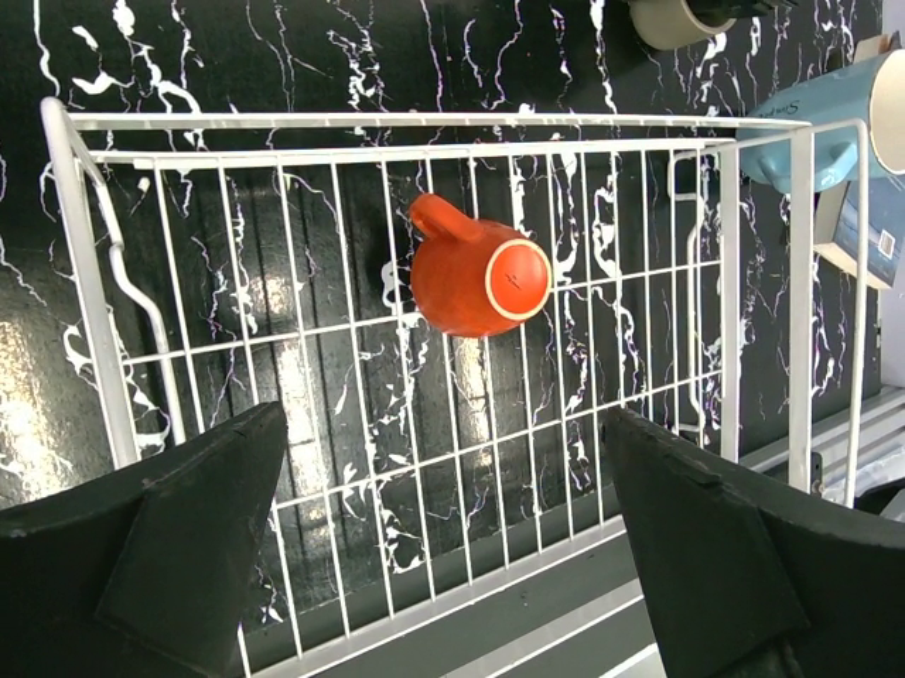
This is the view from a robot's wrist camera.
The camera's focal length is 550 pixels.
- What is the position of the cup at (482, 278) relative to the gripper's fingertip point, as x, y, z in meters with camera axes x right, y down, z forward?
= (0.015, -0.049, 0.104)
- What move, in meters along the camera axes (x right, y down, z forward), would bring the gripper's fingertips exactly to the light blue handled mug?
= (0.278, -0.189, 0.216)
